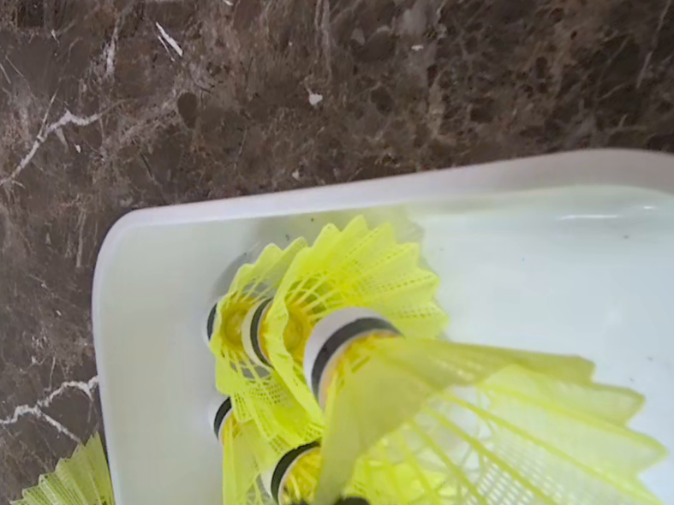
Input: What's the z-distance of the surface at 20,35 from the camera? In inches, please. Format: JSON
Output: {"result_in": 15.4}
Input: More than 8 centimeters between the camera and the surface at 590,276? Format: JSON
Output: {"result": true}
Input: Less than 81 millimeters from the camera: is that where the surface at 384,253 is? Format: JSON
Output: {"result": false}
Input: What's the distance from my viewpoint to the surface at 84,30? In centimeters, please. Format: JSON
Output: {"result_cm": 33.4}
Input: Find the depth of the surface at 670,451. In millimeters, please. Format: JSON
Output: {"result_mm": 161}
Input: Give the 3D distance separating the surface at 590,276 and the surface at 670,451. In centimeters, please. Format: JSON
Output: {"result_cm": 4.7}
